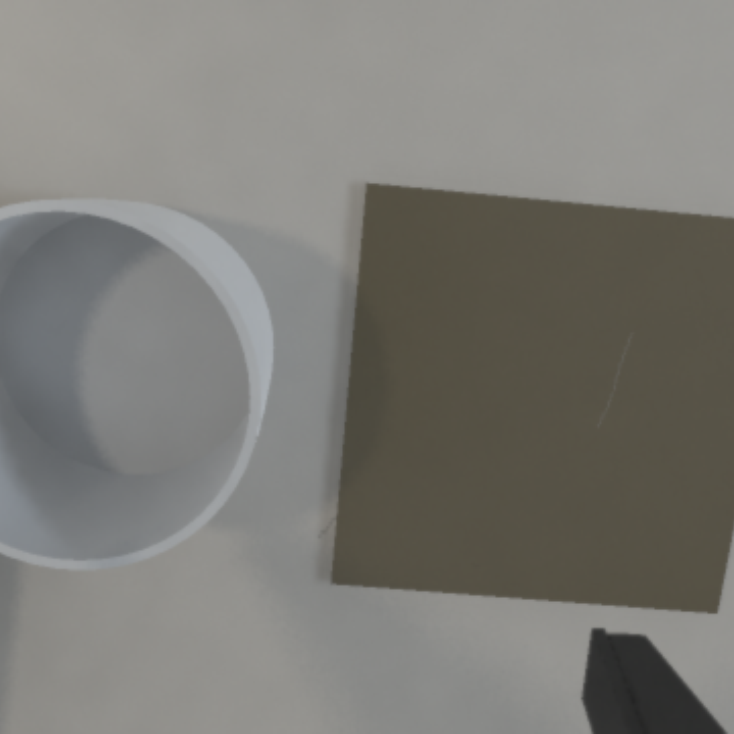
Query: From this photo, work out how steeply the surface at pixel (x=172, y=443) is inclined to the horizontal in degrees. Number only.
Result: 0
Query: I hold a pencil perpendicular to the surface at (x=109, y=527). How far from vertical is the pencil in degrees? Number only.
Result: 88
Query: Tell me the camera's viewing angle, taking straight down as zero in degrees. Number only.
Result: 13
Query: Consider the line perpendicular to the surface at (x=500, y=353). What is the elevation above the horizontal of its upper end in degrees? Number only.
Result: 90
